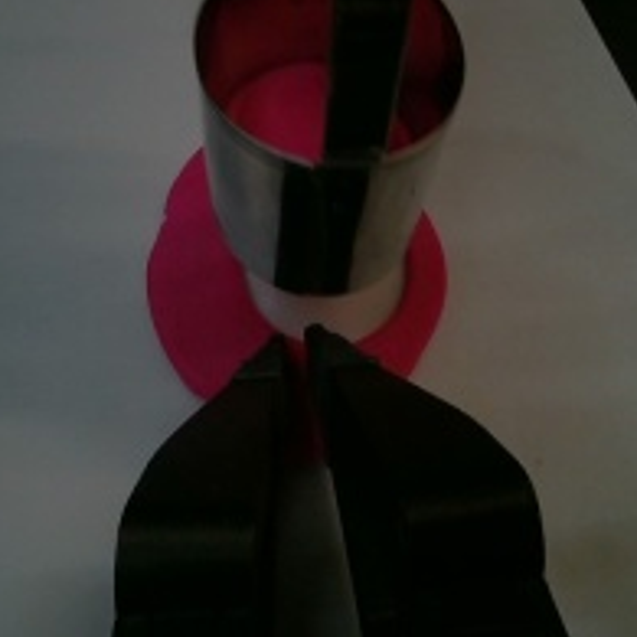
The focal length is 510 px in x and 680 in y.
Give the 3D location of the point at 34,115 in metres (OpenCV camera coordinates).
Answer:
(-0.114, -0.061, 0.195)

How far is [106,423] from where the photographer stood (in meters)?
0.149

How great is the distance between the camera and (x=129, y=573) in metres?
0.069

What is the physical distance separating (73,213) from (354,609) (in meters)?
0.136

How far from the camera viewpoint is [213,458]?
8.6 cm

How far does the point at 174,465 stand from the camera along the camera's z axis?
84 millimetres

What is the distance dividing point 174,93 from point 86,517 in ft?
0.420

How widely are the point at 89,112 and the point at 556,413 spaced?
0.620ft

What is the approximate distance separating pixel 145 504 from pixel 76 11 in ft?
0.693

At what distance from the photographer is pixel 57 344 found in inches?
6.18

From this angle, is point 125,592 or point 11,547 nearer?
point 125,592

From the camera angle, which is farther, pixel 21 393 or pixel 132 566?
pixel 21 393

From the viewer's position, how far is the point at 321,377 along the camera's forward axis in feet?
0.401

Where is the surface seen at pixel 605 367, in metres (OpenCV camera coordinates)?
(0.090, 0.011, 0.164)

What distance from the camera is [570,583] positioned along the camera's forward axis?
13.8 cm

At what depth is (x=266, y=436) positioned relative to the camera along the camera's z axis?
0.095 m

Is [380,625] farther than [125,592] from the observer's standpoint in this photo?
Yes

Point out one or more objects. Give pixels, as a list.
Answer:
- cutter (325, 223)
